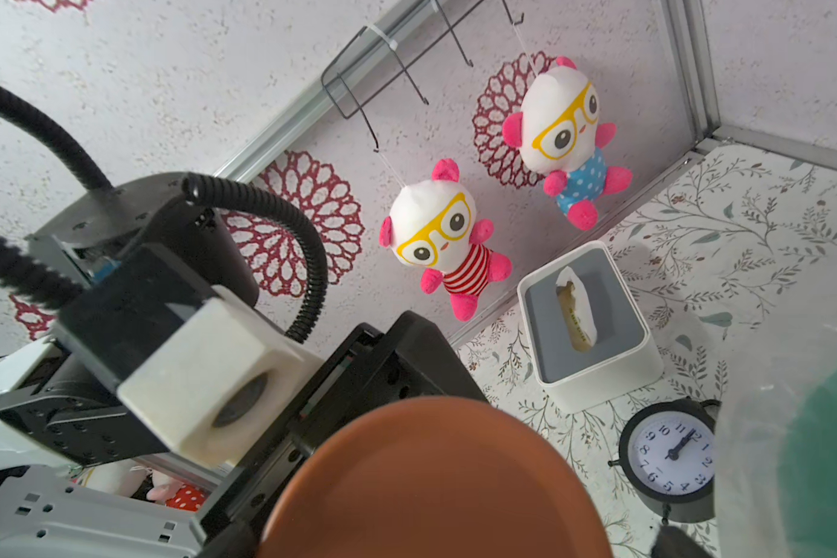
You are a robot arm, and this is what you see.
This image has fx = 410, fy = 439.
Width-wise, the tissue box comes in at 123 mm.
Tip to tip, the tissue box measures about 191 mm.
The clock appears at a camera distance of 365 mm.
